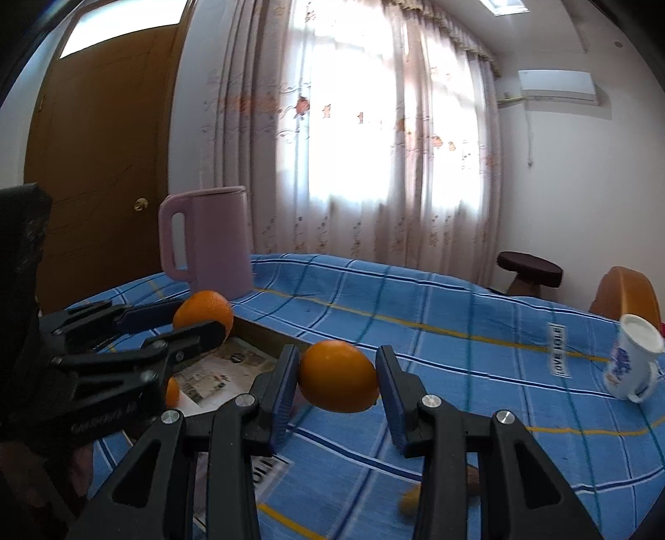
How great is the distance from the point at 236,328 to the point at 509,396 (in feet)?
1.15

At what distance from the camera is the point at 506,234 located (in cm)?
203.0

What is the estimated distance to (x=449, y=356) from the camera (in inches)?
11.92

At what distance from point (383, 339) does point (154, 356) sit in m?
0.30

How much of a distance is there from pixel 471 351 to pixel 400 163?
1239 mm

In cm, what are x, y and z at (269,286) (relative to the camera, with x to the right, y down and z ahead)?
(-13.5, 0.2, 51.2)

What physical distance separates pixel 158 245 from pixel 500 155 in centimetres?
262.8

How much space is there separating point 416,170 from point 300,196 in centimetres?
76.9

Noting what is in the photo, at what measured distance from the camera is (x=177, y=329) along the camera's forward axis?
4.74 inches

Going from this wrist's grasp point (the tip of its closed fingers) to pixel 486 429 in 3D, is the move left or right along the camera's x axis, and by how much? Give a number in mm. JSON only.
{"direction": "right", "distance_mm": 47}

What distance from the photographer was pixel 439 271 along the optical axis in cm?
176.5

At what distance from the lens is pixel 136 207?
800 millimetres

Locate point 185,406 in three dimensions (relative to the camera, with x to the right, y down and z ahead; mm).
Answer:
(-153, 123, 206)

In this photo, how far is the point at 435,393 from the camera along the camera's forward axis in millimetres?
244

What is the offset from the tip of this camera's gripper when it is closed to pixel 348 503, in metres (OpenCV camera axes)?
(0.009, 0.120, 0.005)

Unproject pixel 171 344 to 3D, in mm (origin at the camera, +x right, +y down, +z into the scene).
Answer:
(-86, 31, 112)

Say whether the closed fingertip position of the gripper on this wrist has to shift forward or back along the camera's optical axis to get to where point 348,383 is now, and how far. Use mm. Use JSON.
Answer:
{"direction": "back", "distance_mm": 25}

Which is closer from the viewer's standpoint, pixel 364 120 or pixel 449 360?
pixel 449 360

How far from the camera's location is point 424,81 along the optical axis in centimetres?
117.9

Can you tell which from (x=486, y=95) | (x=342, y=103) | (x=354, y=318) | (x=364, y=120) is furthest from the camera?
(x=486, y=95)

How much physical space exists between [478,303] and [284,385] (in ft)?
1.17

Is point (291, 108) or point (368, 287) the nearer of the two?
point (368, 287)

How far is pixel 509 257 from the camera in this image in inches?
64.93

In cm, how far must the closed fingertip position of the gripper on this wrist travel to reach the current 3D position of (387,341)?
22.8

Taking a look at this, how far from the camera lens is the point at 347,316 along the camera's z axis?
404 mm

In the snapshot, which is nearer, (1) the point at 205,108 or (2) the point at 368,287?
(2) the point at 368,287

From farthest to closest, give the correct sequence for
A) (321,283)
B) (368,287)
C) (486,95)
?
1. (486,95)
2. (321,283)
3. (368,287)
